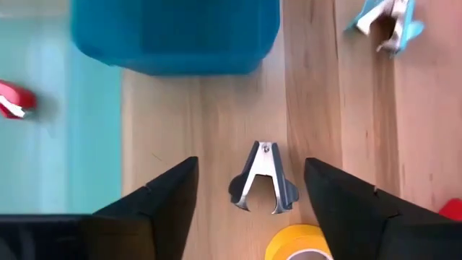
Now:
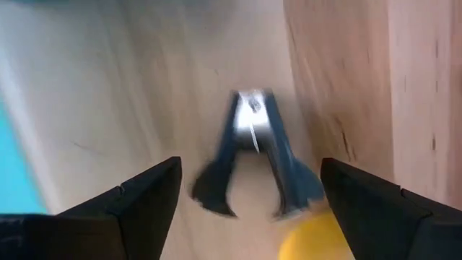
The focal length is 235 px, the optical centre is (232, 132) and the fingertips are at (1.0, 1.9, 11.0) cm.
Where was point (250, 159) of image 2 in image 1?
[259, 178]
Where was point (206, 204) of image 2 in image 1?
[232, 199]
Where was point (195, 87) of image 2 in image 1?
[232, 135]
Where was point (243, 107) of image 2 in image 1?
[259, 149]
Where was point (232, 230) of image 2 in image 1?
[245, 217]
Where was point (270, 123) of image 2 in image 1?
[272, 157]
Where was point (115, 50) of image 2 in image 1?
[192, 110]
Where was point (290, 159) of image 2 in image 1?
[283, 180]
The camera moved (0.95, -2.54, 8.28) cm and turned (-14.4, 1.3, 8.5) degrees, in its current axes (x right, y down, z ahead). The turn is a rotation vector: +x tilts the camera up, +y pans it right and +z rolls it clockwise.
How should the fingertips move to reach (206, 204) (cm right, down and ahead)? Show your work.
Match in image 1: (232, 199)
Lens distortion: small
With the camera's turn undone = (232, 199) rotated by (14.4, -1.3, -8.5) degrees = (232, 138)
Shift in y = 138 − 204 = -66 px
Pixels from centre = 138 − 132 = 6 px
Depth = (focal length × move down − pixels from centre × move ahead) / shift = (235 × (-2.54) − 6 × 8.28) / (-66) = (-596.9 − 49.68) / (-66) = -646.58 / (-66) = 9.8 cm
Right of the camera = (x − centre x) × depth / focal length = (206 − 232) × 9.8 / 235 = -1.1 cm
Down from the camera = (y − centre y) × depth / focal length = (204 − 132) × 9.8 / 235 = 3.0 cm
From the fingertips = (right, down, depth) − fingertips = (-1.1, 3.0, 9.8) − (1.0, 1.9, 11.0) = (-2.1, 1.1, -1.2) cm
Between the fingers? maybe
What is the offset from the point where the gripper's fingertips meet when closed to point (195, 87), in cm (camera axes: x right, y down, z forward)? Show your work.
Match in image 1: (232, 135)
Lens distortion: small
With the camera's turn undone = (232, 135) rotated by (14.4, -1.3, -8.5) degrees = (223, 75)
Shift in x = 223 − 195 = 28 px
Pixels from centre = 223 − 232 = -9 px
Depth = (focal length × move right − pixels from centre × move ahead) / shift = (235 × 0.95 − (-9) × 8.28) / 28 = (223.25 − (-74.52)) / 28 = 297.77 / 28 = 10.6 cm
Right of the camera = (x − centre x) × depth / focal length = (195 − 232) × 10.6 / 235 = -1.7 cm
Down from the camera = (y − centre y) × depth / focal length = (87 − 132) × 10.6 / 235 = -2.0 cm
From the fingertips = (right, down, depth) − fingertips = (-1.7, -2.0, 10.6) − (1.0, 1.9, 11.0) = (-2.7, -3.9, -0.4) cm
Between the fingers? no
